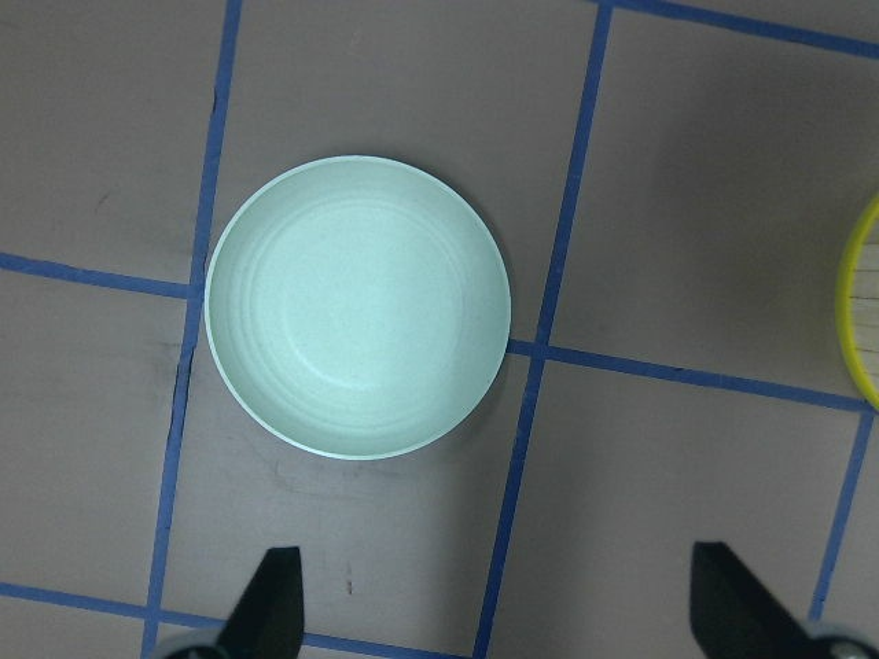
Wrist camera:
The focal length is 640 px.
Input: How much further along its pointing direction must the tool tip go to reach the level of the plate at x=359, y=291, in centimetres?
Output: 28.6 cm
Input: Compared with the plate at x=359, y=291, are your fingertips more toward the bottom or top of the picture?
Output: bottom
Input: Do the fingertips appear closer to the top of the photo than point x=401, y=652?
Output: yes
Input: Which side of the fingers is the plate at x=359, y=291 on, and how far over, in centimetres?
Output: 7.1 cm to the left
